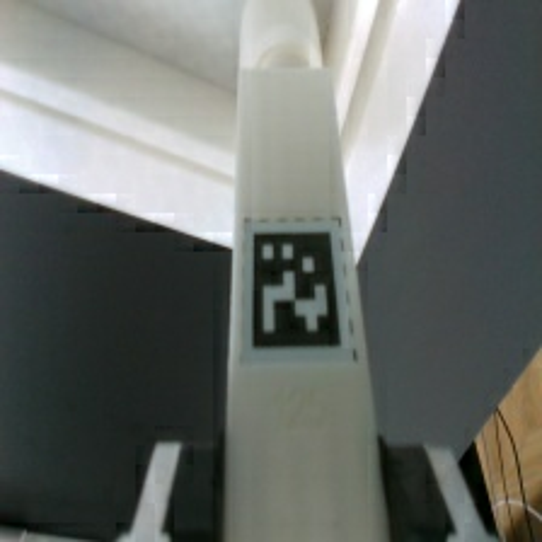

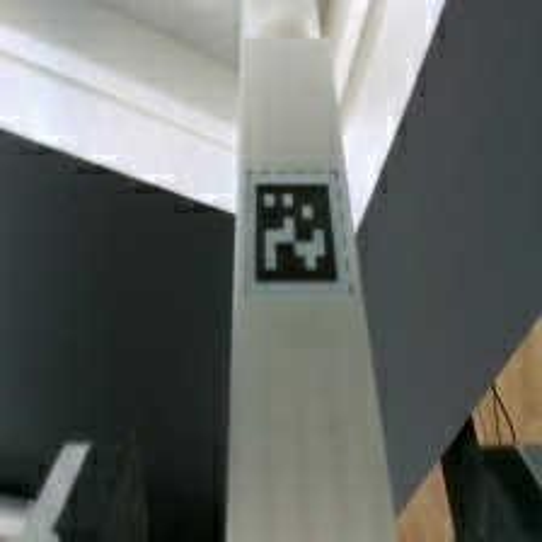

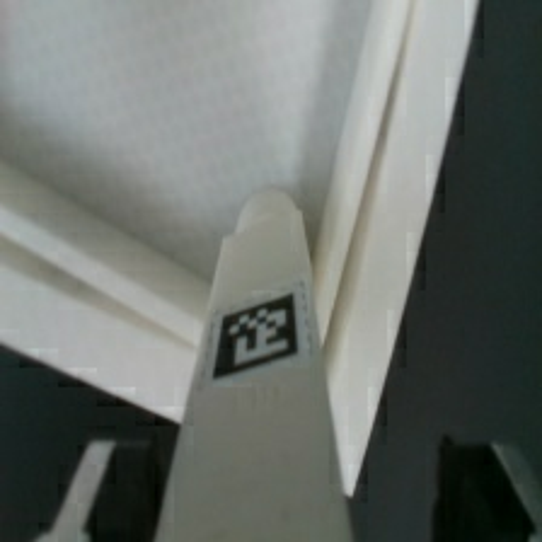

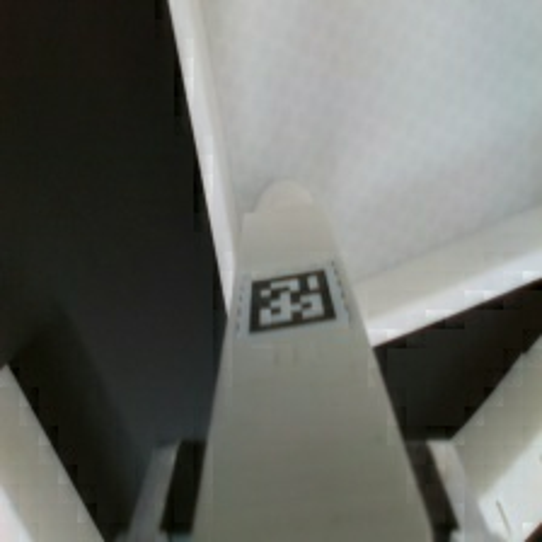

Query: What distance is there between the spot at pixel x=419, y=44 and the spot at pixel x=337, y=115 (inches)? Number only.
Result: 1.5
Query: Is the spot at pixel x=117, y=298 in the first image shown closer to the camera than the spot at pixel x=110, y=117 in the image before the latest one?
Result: No.
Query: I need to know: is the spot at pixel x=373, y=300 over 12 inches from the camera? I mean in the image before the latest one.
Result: No.
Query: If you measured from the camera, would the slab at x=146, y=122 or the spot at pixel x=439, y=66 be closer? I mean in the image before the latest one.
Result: spot at pixel x=439, y=66
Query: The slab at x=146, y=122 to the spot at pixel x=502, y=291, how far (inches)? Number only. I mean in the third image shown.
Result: 6.7
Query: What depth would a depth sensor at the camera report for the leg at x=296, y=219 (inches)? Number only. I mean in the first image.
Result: 3.5
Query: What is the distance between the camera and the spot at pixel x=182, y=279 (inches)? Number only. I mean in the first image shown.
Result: 8.9
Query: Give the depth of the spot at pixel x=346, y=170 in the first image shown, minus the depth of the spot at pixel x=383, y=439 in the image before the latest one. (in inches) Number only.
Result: -1.5
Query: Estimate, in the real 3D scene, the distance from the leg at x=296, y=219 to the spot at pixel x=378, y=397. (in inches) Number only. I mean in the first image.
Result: 8.7
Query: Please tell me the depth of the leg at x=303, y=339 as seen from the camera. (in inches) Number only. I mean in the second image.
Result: 3.4
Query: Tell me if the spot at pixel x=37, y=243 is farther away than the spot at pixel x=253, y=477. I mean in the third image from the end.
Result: Yes.
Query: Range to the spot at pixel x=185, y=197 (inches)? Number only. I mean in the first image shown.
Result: 6.5
